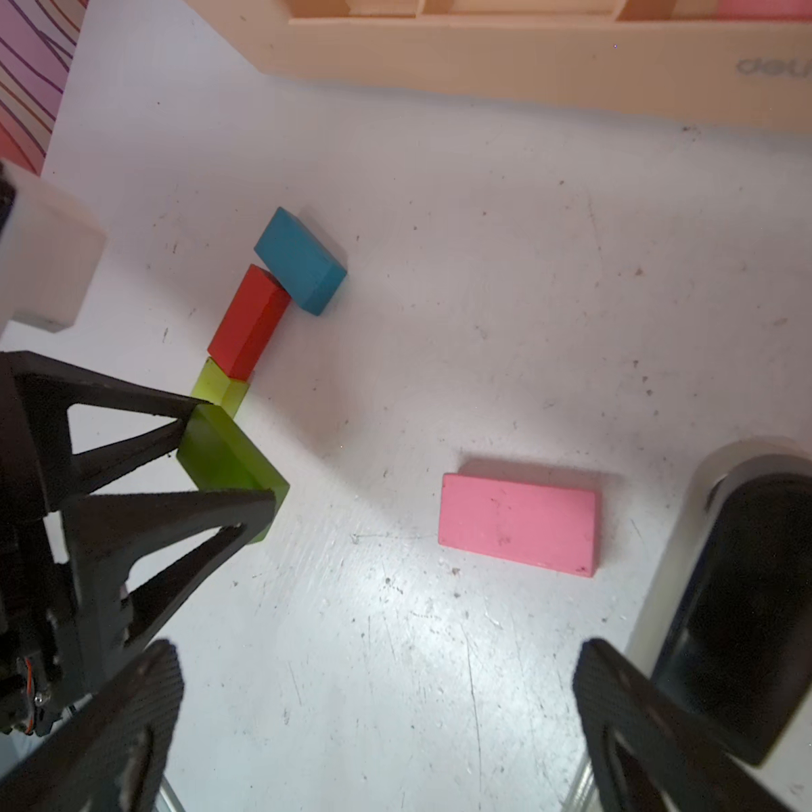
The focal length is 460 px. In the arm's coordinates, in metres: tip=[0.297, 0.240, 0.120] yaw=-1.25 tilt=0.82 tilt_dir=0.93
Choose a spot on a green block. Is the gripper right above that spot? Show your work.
Green block: pixel (227, 457)
Where the gripper would land: (525, 581)
Gap right in the picture ≈ -0.113 m
Gap up in the picture ≈ 0.047 m
Picture right, in the arm's axes = (cos(yaw), sin(yaw)) = (cos(-1.25), sin(-1.25)) = (0.315, -0.949)
Picture up, in the arm's axes = (-sin(yaw), cos(yaw)) = (0.949, 0.315)
Move = gap right × picture right + gap up × picture up = -0.113 × (0.315, -0.949) + 0.047 × (0.949, 0.315) = (0.009, 0.122) m
New position = tip + move = (0.297, 0.240) + (0.009, 0.122) = (0.306, 0.362) m
Length of the move = √(0.009² + 0.122²) = 0.122 m
Lined up (within 0.02 m)? 0.122 ≥ 0.02, so no
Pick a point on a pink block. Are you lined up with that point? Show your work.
Pink block: pixel (517, 524)
Where the gripper would land: (525, 581)
Gap right in the picture ≈ 0.002 m
Gap up in the picture ≈ 0.022 m
Picture right, in the arm's axes = (cos(yaw), sin(yaw)) = (cos(-1.25), sin(-1.25)) = (0.315, -0.949)
Picture up, in the arm's axes = (-sin(yaw), cos(yaw)) = (0.949, 0.315)
Move = gap right × picture right + gap up × picture up = 0.002 × (0.315, -0.949) + 0.022 × (0.949, 0.315) = (0.022, 0.005) m
New position = tip + move = (0.297, 0.240) + (0.022, 0.005) = (0.319, 0.245) m
Length of the move = √(0.022² + 0.005²) = 0.023 m
Lined up (within 0.02 m)? 0.023 ≥ 0.02, so no
